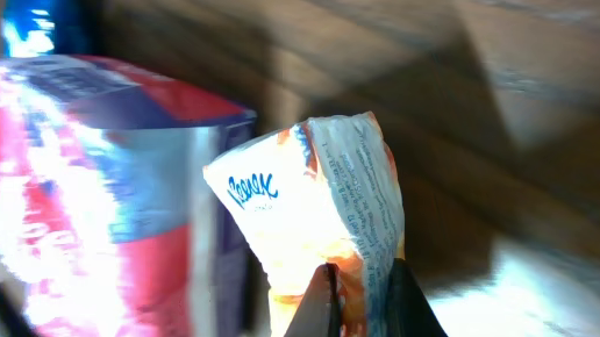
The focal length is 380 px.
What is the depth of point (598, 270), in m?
0.087
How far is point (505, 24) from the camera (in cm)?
8.8
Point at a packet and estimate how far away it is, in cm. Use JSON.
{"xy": [304, 184], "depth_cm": 8.1}
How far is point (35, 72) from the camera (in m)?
0.137
